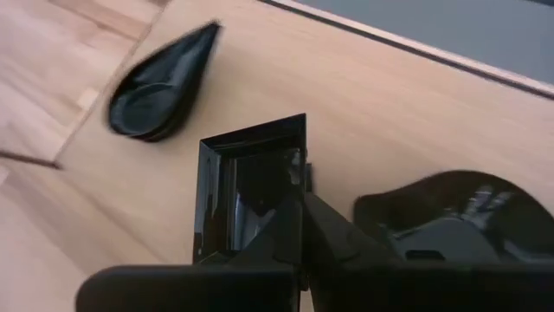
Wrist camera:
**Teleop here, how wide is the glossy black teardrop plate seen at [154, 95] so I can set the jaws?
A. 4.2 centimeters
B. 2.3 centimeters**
A

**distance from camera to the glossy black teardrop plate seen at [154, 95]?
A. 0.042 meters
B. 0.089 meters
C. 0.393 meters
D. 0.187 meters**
D

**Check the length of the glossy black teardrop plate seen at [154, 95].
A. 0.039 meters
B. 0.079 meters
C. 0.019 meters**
B

